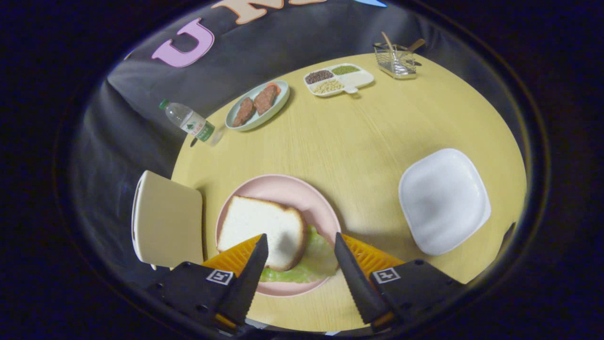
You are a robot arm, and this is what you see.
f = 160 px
less depth (point (350, 139) vs point (360, 214)):
point (360, 214)
farther from lens, point (342, 198) or point (234, 117):
point (234, 117)
point (375, 171) depth from viewpoint:
8 in
estimated depth of point (279, 212):
7 in
Euclidean distance point (334, 121) to point (342, 198):
6 in
point (375, 171)–point (279, 212) distance:
6 in
depth of point (334, 121):
11 in
